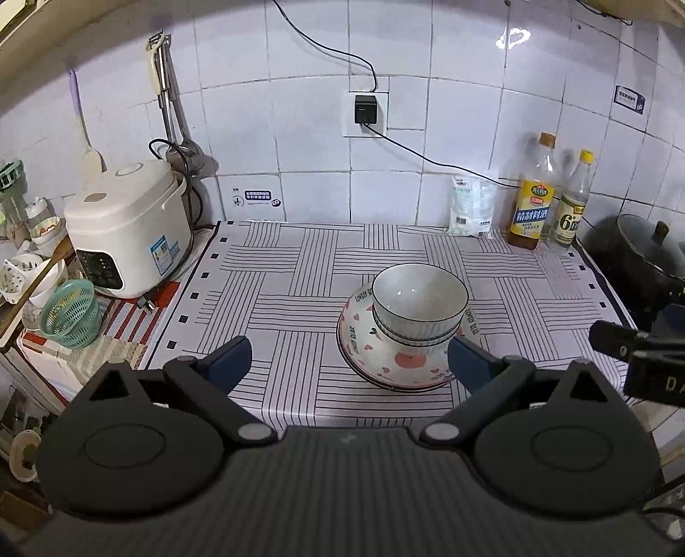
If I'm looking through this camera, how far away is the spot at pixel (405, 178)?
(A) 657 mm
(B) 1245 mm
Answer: (A) 657 mm
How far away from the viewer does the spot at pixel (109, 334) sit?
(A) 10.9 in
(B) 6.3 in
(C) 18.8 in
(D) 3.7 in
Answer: (C) 18.8 in
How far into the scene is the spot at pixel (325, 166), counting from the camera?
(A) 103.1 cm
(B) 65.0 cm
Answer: (B) 65.0 cm
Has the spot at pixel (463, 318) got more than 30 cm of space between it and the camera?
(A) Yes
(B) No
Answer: (A) Yes
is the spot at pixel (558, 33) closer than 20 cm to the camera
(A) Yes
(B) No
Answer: (B) No
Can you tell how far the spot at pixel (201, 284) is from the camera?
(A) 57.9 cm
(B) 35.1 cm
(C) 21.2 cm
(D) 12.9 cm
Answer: (A) 57.9 cm
